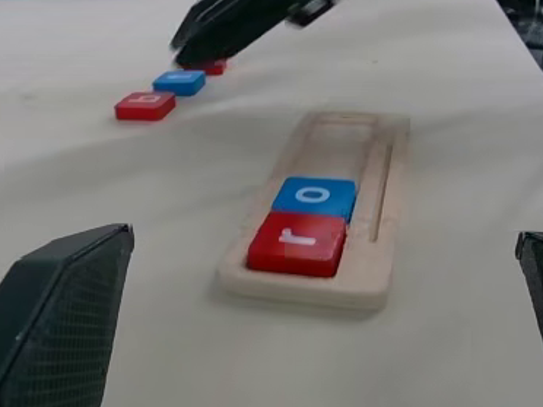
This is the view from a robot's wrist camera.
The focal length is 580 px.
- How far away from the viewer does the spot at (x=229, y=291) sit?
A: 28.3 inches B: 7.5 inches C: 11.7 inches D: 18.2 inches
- B
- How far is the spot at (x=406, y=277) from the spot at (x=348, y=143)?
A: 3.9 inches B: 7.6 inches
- A
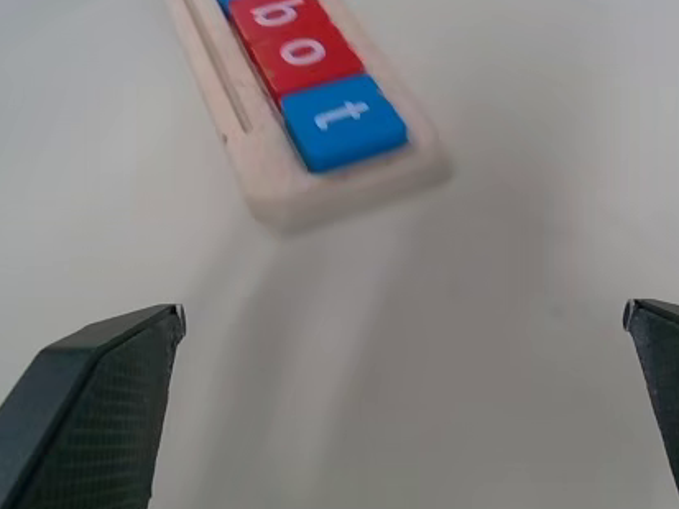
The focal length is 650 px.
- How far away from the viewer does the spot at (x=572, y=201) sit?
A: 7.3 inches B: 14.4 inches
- A
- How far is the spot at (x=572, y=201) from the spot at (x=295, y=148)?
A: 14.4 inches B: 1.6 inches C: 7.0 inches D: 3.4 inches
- D
